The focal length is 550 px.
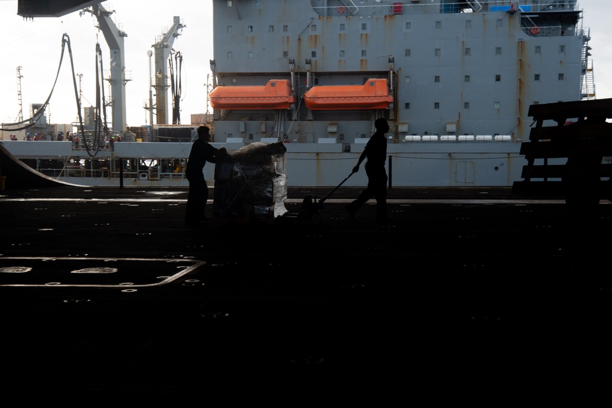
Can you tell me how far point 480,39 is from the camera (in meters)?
26.5

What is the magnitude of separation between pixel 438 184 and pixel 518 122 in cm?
529

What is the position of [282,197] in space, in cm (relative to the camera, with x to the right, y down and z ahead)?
(-37, -10, 857)

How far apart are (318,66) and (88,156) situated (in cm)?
1237

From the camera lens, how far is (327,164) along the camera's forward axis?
25422 mm

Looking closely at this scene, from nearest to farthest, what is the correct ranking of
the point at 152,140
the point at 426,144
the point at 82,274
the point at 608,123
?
the point at 82,274
the point at 608,123
the point at 426,144
the point at 152,140

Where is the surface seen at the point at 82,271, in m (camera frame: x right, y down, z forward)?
(-1.81, 0.54, 4.41)

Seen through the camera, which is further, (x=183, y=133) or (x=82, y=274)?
(x=183, y=133)

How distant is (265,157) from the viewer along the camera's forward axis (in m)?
7.83

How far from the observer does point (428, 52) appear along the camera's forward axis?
87.7ft

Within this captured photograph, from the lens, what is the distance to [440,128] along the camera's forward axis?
26.7 metres

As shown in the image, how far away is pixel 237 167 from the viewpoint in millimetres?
7863

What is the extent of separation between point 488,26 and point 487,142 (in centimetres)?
595

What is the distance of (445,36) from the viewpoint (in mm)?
26516

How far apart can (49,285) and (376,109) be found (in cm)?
2414

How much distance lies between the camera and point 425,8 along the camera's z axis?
27.6m

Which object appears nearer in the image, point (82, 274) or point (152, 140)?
point (82, 274)

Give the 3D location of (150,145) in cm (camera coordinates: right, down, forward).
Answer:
(-791, -298, 2773)

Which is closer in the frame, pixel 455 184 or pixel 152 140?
pixel 455 184

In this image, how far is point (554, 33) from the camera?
27.6 meters

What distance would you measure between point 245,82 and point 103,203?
57.8ft

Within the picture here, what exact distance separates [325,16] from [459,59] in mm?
6887

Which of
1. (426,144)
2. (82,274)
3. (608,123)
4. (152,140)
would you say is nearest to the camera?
(82,274)
